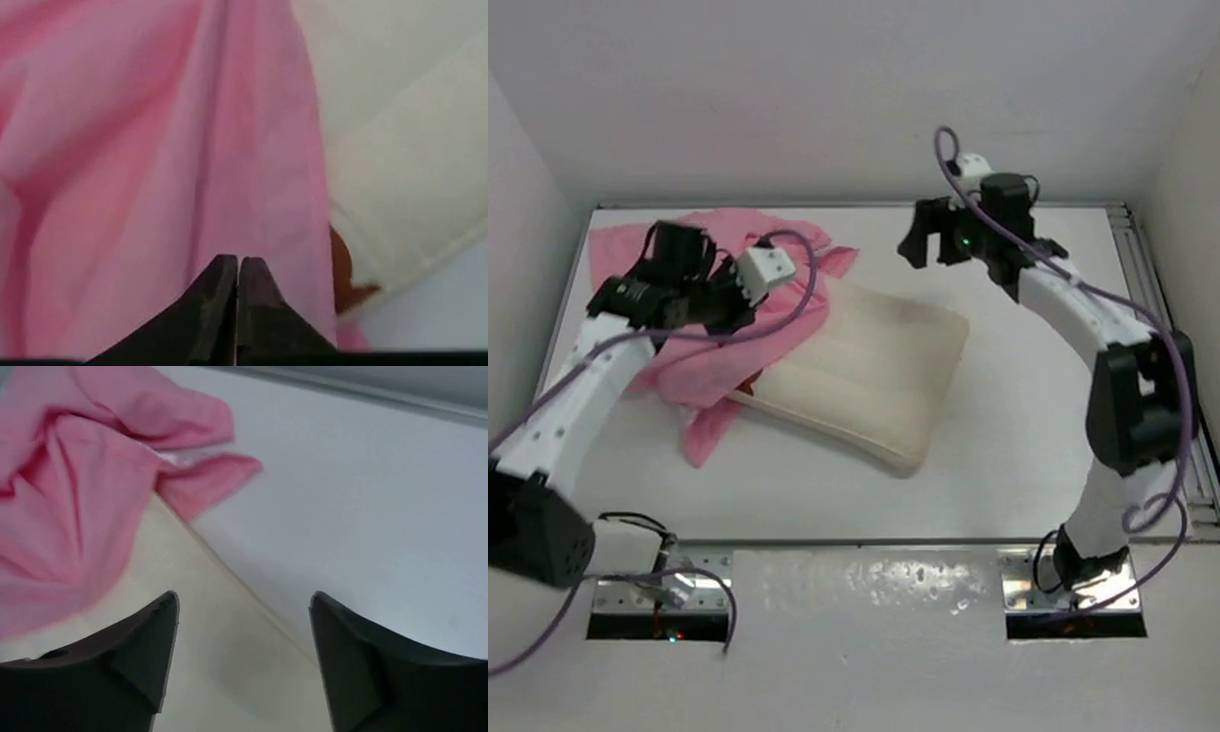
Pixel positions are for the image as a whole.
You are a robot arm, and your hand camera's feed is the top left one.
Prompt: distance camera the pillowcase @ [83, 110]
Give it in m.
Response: 0.284m.

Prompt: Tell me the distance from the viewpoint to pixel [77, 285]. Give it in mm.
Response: 286mm.

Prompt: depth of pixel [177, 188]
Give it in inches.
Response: 10.4in.

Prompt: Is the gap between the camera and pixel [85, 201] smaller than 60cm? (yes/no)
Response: Yes.

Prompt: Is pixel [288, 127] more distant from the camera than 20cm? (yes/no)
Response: Yes.

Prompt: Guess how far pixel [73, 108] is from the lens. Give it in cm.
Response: 28.4cm.

